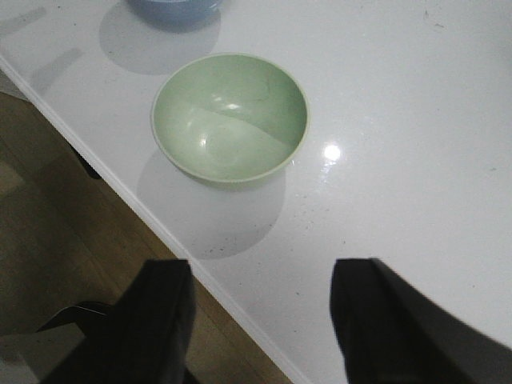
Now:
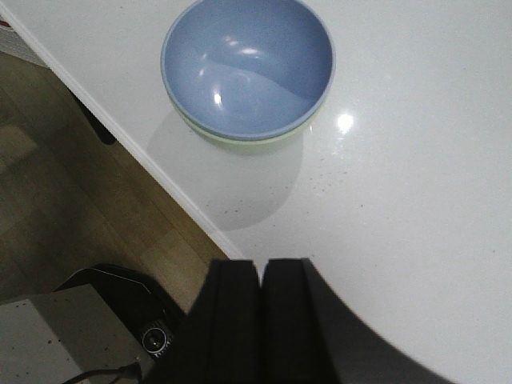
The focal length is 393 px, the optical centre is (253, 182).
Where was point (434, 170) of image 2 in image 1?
[412, 207]
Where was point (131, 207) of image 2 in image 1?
[118, 242]
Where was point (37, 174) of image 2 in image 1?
[23, 209]
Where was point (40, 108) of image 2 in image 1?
[28, 143]
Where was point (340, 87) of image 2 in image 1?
[320, 128]
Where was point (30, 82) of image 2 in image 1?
[19, 118]
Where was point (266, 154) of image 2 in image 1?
[250, 193]
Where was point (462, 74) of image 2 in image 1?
[435, 114]
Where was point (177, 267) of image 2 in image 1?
hidden
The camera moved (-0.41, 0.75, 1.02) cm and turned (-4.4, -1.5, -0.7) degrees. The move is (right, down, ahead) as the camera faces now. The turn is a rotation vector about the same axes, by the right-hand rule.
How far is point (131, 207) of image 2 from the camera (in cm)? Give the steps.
Same point in image 1: (118, 242)
Lens distortion: small
Without the rotation = (118, 242) rotated by (4.4, 1.5, 0.7) degrees = (130, 209)
Parallax in y = 209 - 207 = 2 px, too small to triangulate
Depth ≈ 121.3 cm
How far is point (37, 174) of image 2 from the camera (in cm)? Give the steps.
Same point in image 1: (23, 209)
Lens distortion: small
Without the rotation = (23, 209) rotated by (4.4, 1.5, 0.7) degrees = (37, 176)
Parallax in y = 176 - 174 = 2 px, too small to triangulate
Depth ≈ 125.5 cm
